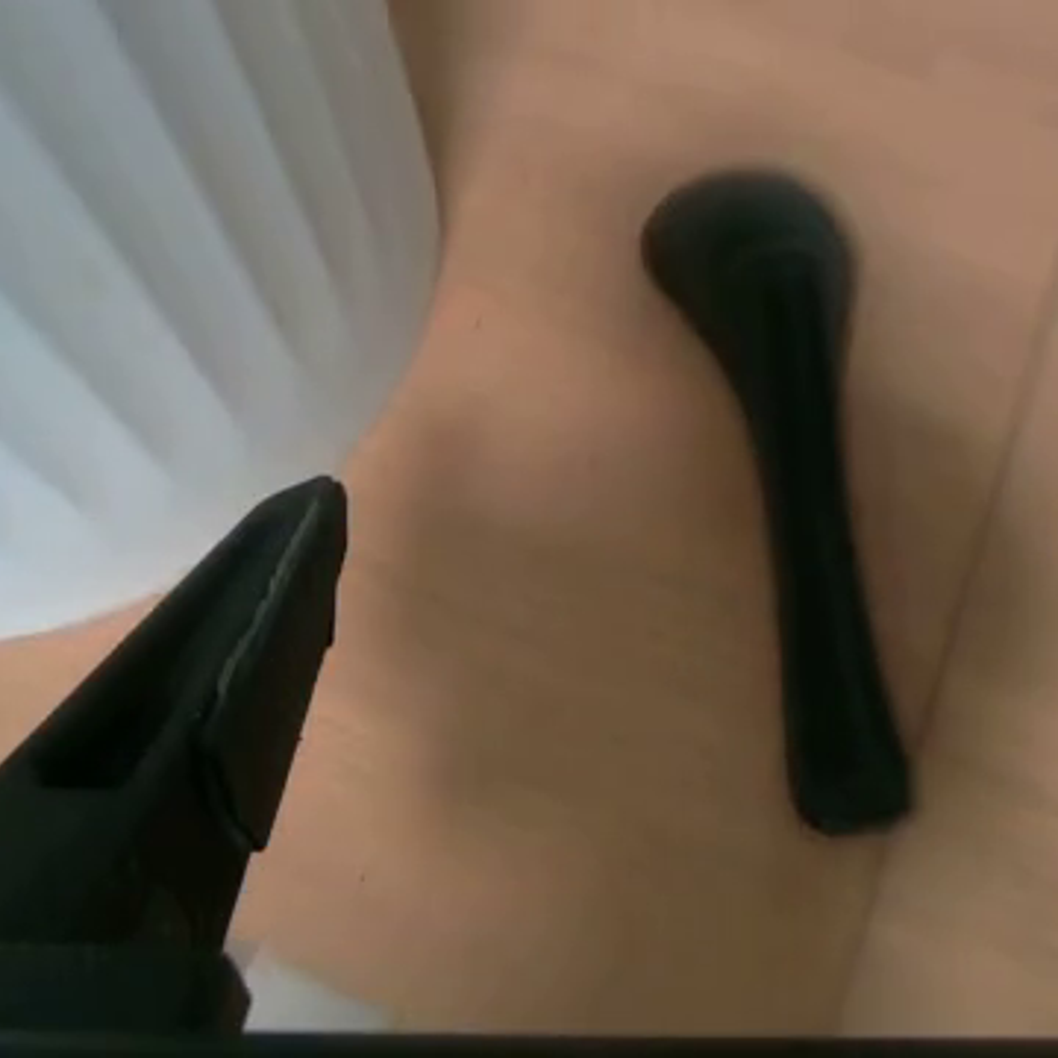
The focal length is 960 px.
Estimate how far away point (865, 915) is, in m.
0.159
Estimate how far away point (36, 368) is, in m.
0.137
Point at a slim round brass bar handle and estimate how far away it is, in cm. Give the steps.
Position in the image: (747, 254)
Endpoints: (726, 174), (902, 815)
Size in the image = √((902 − 726)² + (815 − 174)²) = 665 px
Physical size ≈ 13.1 cm
Depth = focal length × physical size ÷ size in the image = 960 × 13.1 ÷ 665 = 18.9 cm
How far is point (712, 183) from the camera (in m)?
0.202
